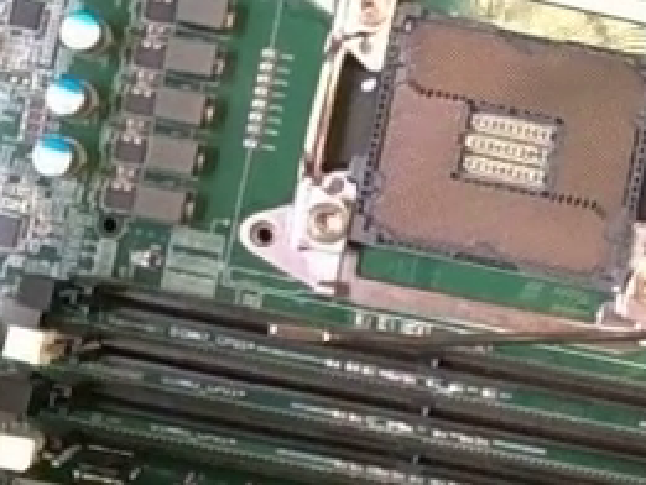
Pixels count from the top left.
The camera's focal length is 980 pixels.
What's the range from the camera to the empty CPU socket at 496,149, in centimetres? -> Roughly 20.9 cm
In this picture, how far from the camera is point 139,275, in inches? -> Roughly 8.3 in
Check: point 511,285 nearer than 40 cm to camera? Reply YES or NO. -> YES
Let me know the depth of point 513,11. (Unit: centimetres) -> Roughly 20.8 cm
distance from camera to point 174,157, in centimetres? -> Roughly 20.5 cm
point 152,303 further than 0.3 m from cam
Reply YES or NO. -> NO
